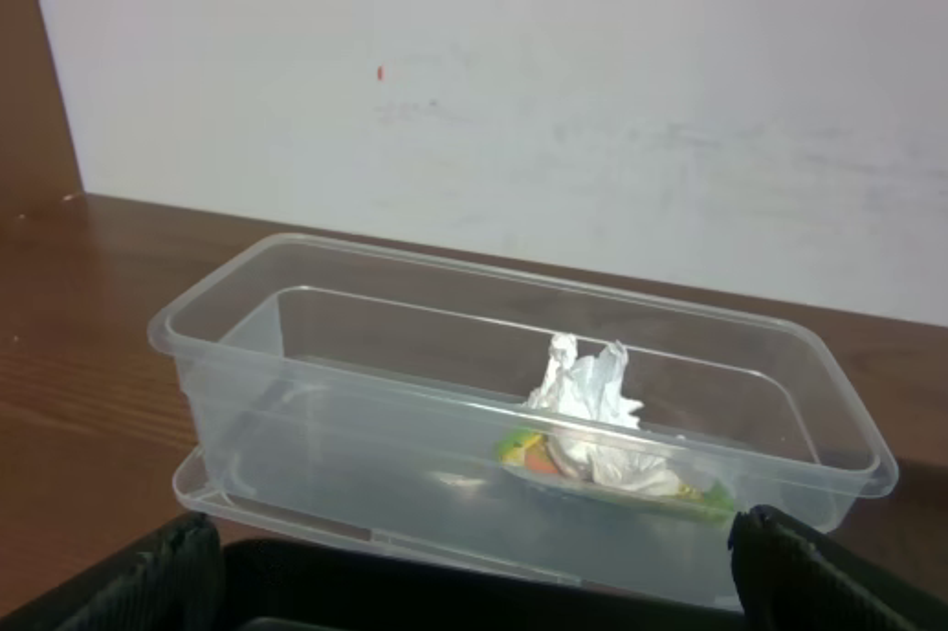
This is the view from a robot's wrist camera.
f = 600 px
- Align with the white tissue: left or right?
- right
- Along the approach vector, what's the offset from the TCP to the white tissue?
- roughly 0.211 meters
